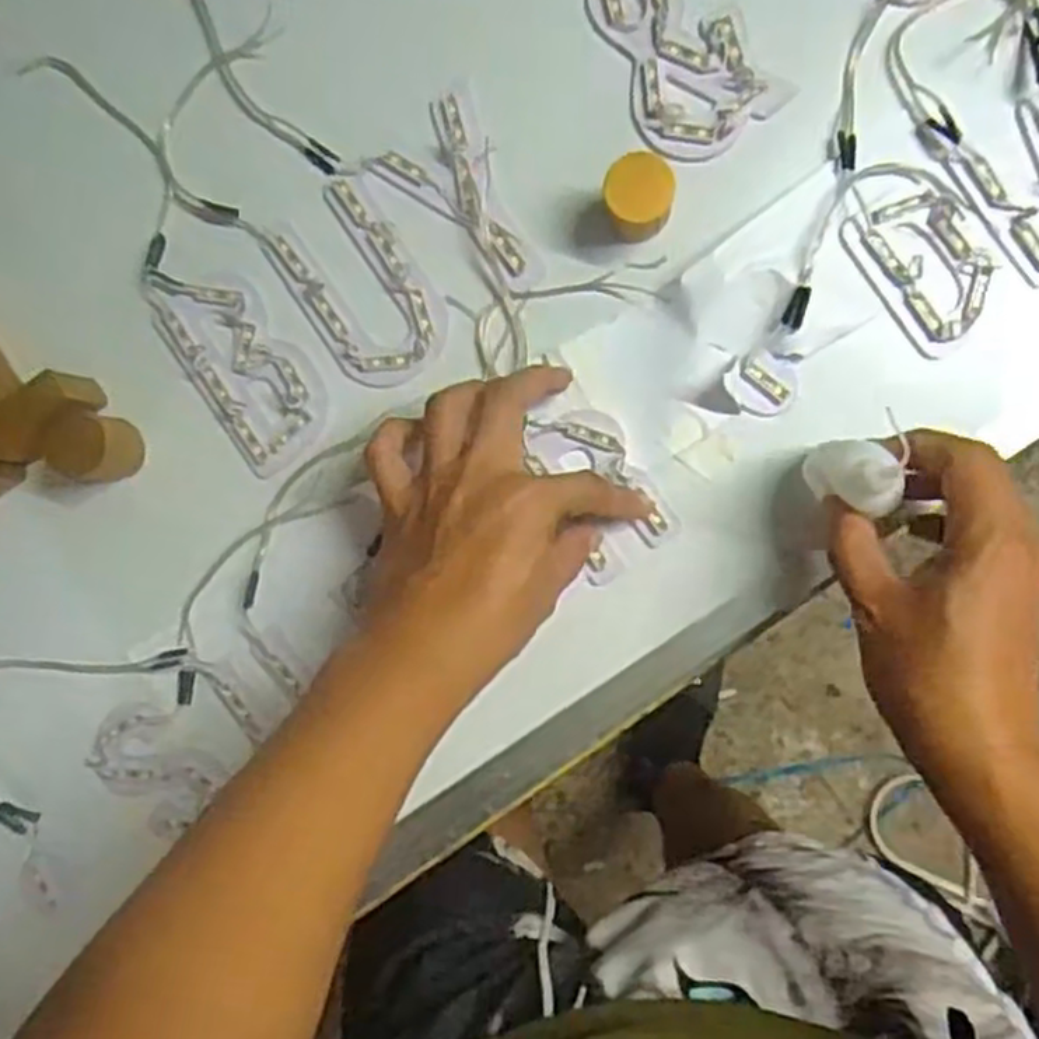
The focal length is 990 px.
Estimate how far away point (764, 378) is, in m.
0.492
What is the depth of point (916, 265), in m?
0.491
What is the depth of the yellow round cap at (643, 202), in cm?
48.5
